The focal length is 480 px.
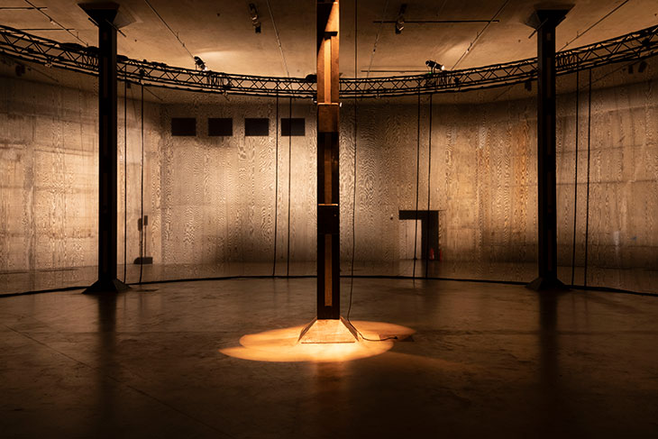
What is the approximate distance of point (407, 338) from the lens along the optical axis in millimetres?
5703

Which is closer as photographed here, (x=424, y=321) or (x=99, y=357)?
(x=99, y=357)

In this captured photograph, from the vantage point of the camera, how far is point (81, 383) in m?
4.07

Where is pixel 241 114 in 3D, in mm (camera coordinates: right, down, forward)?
(-2936, -3524, 15984)

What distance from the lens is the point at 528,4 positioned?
956 cm

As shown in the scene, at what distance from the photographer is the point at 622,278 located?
11352 mm

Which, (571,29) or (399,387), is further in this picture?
(571,29)

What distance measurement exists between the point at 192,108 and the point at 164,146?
156 cm

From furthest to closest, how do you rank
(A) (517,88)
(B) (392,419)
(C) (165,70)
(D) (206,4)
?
(A) (517,88)
(C) (165,70)
(D) (206,4)
(B) (392,419)

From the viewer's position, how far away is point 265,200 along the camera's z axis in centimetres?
1578

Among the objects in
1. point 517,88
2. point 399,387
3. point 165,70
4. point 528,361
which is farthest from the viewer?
point 517,88

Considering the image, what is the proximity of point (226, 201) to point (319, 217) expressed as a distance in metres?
10.7

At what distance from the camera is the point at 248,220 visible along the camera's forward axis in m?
15.9

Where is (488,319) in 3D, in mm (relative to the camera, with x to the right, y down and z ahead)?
(2270, 1420, 6789)

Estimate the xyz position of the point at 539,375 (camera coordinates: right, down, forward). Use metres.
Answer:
(1.88, 1.39, 4.27)

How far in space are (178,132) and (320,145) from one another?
11621 mm

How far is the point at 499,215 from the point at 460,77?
4.74 metres

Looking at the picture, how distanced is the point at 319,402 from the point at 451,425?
38.9 inches

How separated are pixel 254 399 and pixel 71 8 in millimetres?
9496

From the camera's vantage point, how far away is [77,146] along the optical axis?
14.2 m

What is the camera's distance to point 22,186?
12945mm

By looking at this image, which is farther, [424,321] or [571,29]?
[571,29]

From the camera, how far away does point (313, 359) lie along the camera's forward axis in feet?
15.8
